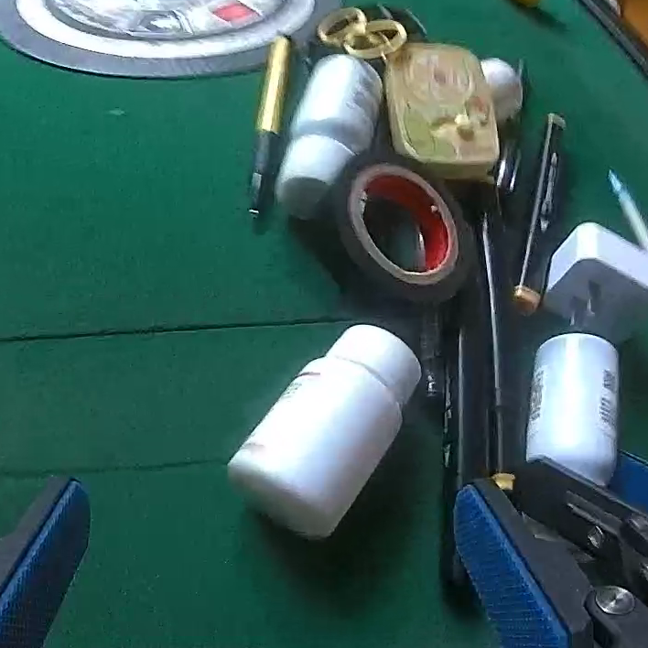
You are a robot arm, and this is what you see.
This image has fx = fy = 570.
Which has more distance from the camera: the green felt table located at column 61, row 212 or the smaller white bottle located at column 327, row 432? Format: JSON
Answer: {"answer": "green felt table"}
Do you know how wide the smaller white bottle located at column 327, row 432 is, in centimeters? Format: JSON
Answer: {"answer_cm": 3.5}
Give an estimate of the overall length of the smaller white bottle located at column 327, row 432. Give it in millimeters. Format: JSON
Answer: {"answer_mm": 67}
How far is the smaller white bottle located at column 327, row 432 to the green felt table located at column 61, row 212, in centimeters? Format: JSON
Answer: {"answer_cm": 13.1}
